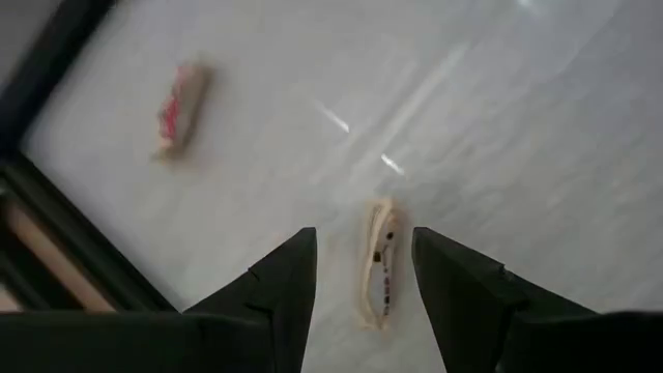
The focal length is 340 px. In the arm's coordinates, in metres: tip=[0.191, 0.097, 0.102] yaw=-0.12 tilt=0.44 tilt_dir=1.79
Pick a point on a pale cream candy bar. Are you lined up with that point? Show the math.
Pale cream candy bar: at (380, 263)
Where the gripper would land: (375, 231)
Error right in the picture ≈ 0.002 m
Error up in the picture ≈ -0.020 m
Picture right, in the arm's axes = (cos(yaw), sin(yaw)) = (cos(-0.12), sin(-0.12)) = (0.993, -0.120)
Picture up, in the arm's axes = (-sin(yaw), cos(yaw)) = (0.120, 0.993)
Move = error right * picture right + error up * picture up = 0.002 * (0.993, -0.120) + (-0.020) * (0.120, 0.993) = (0.000, -0.020) m
New position = tip + move = (0.191, 0.097) + (0.000, -0.020) = (0.191, 0.077) m
Length of the move = sqrt(0.000^2 + (-0.020)^2) = 0.02000 m
Lined up (within 0.02 m)? 0.02000 >= 0.02, so no
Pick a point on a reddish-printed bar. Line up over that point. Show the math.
Reddish-printed bar: at (182, 112)
Where the gripper would land: (375, 231)
Error right in the picture ≈ -0.127 m
Error up in the picture ≈ 0.077 m
Picture right, in the arm's axes = (cos(yaw), sin(yaw)) = (cos(-0.12), sin(-0.12)) = (0.993, -0.120)
Picture up, in the arm's axes = (-sin(yaw), cos(yaw)) = (0.120, 0.993)
Move = error right * picture right + error up * picture up = -0.127 * (0.993, -0.120) + 0.077 * (0.120, 0.993) = (-0.117, 0.092) m
New position = tip + move = (0.191, 0.097) + (-0.117, 0.092) = (0.074, 0.189) m
Length of the move = sqrt((-0.117)^2 + 0.092^2) = 0.149 m
Lined up to begin with (within 0.02 m)? 0.149 >= 0.02, so no
